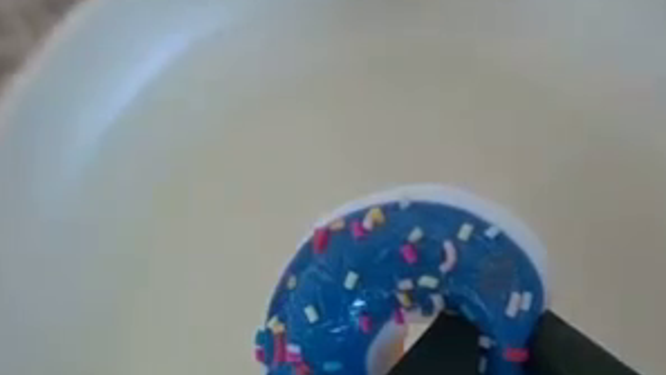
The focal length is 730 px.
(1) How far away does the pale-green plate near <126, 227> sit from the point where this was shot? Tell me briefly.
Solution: Looks like 7.2 in.
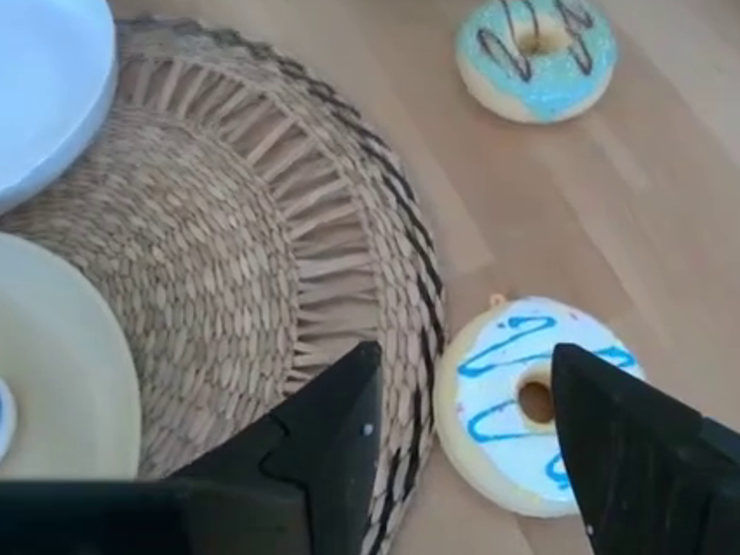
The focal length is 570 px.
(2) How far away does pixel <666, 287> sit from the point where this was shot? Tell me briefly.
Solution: Looks like 9.9 in.
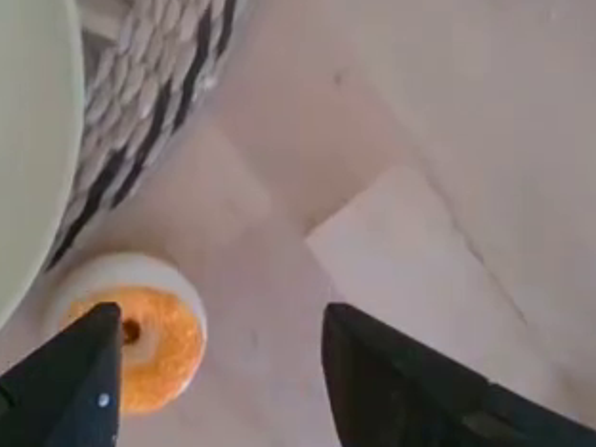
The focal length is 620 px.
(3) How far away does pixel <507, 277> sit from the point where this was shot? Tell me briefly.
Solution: Looks like 9.6 in.
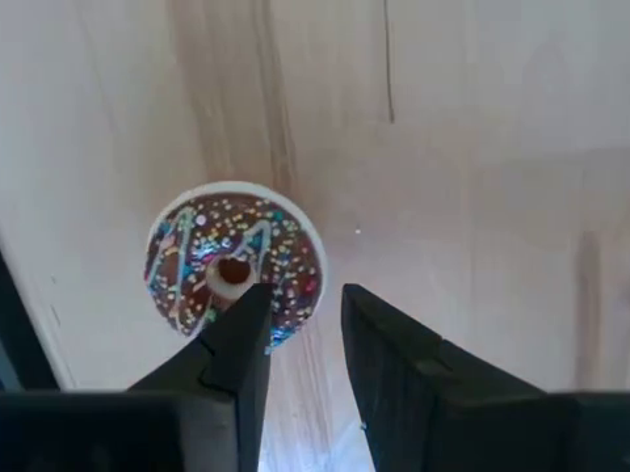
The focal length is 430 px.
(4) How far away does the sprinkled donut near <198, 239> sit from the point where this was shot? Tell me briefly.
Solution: Looks like 3.9 in.
